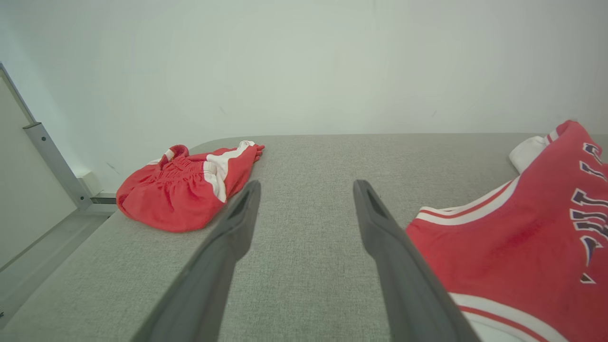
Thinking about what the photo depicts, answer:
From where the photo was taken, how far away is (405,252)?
0.069m

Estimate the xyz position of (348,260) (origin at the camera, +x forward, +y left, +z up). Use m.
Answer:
(0.219, -0.044, -0.076)

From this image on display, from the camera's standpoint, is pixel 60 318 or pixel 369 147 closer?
pixel 60 318

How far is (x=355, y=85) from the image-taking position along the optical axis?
584 millimetres

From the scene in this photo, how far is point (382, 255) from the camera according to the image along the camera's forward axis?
76 mm

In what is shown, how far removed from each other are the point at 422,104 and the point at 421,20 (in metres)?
0.192

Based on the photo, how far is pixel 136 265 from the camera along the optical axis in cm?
23.7

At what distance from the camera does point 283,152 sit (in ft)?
1.348

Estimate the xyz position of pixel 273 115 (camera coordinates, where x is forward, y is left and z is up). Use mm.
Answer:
(641, 83, 183)

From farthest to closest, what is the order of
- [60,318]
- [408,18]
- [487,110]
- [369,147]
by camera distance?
[487,110], [408,18], [369,147], [60,318]

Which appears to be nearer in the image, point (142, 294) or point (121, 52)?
point (142, 294)

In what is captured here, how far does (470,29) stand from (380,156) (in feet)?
1.390

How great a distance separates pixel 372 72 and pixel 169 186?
520 mm

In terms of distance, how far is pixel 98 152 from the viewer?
74.7 cm

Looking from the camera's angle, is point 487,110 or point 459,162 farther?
point 487,110

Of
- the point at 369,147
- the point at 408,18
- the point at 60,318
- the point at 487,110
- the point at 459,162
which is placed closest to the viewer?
the point at 60,318

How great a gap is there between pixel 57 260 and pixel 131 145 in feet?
1.347

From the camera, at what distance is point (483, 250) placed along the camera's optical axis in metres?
0.187

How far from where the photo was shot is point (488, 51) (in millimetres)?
519

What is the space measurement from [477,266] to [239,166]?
0.289m

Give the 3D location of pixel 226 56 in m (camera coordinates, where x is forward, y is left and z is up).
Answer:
(0.577, 0.194, 0.317)

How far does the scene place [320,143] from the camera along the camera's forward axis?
435 mm

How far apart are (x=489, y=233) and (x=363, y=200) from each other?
0.173 m
